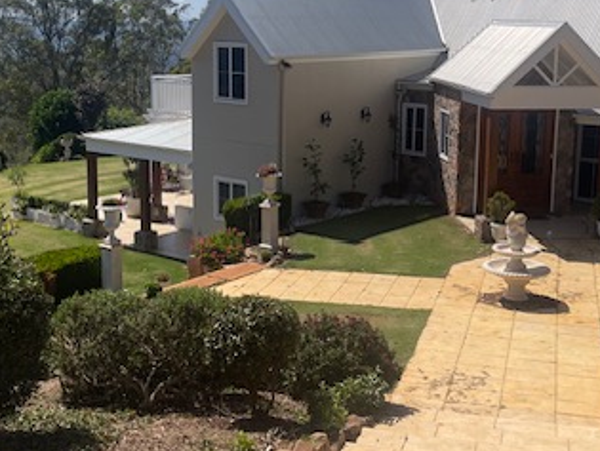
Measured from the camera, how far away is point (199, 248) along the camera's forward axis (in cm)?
1952

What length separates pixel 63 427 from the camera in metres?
8.86

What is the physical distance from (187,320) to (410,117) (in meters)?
15.2

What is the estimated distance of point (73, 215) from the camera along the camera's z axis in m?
26.1

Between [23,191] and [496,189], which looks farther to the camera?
[23,191]

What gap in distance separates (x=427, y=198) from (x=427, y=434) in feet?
46.0

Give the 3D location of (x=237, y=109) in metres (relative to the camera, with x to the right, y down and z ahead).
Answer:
(-1.57, -2.92, 21.86)

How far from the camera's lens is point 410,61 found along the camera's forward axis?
79.1ft

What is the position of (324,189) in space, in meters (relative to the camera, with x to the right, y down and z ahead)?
(0.63, -0.93, 22.34)

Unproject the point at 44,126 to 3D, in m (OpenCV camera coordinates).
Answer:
(-12.74, -4.97, 43.88)

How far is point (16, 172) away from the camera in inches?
1286

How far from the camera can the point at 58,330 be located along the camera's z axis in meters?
10.0

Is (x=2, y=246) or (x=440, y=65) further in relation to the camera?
(x=440, y=65)

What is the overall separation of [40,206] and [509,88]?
15401mm

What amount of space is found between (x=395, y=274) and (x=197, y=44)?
8481mm

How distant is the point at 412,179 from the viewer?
23.8 meters

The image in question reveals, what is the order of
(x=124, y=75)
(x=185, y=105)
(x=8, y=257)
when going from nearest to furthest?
(x=8, y=257) < (x=185, y=105) < (x=124, y=75)

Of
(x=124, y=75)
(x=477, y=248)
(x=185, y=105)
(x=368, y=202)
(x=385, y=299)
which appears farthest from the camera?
(x=124, y=75)

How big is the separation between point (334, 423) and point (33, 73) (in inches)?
1916

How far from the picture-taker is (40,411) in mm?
9577

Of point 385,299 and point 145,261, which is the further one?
point 145,261

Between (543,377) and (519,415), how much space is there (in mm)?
1479

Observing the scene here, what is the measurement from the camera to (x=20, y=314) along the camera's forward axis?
893cm
